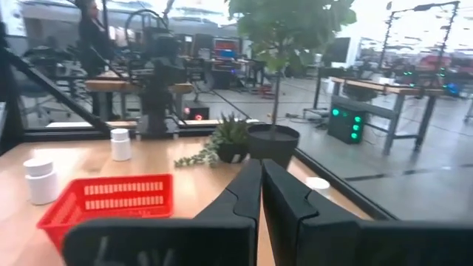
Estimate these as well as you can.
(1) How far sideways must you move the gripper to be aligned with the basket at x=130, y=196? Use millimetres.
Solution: About 184 mm to the left.
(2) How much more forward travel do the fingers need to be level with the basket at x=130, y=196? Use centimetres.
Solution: It's 23.5 cm.
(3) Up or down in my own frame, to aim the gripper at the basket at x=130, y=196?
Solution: Shift down.
